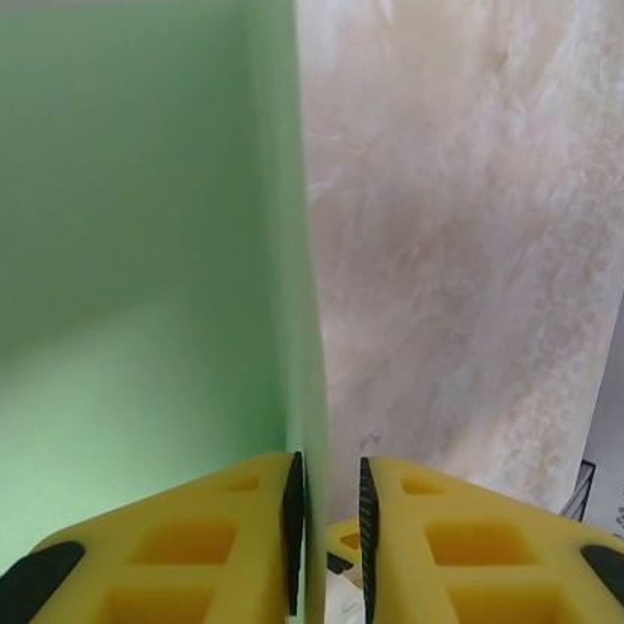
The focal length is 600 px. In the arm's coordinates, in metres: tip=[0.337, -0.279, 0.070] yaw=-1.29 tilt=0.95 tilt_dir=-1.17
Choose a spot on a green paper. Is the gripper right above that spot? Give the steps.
Green paper: pixel (87, 335)
Where the gripper would land: (134, 382)
Offset right in the image ≈ -0.008 m
Offset up in the image ≈ 0.014 m
Image right, in the arm's axes = (cos(yaw), sin(yaw)) = (cos(-1.29), sin(-1.29)) = (0.277, -0.961)
Image up, in the arm's axes = (-sin(yaw), cos(yaw)) = (0.961, 0.277)
Move = offset right * image right + offset up * image up = -0.008 * (0.277, -0.961) + 0.014 * (0.961, 0.277) = (0.011, 0.012) m
Goal = tip + move = (0.337, -0.279) + (0.011, 0.012) = (0.348, -0.267) m
Length of the move = sqrt(0.011^2 + 0.012^2) = 0.016 m
Lined up (within 0.02 m)? 0.016 < 0.02, so yes
